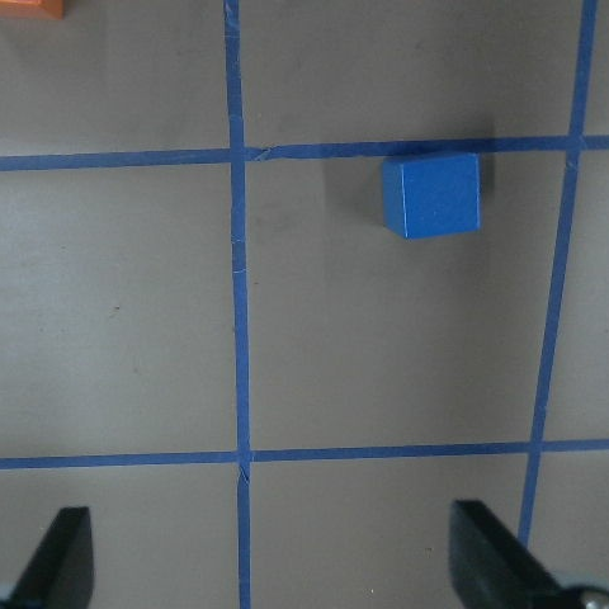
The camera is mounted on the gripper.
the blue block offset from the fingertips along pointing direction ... 22.3cm
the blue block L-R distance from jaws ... Right by 12.0cm
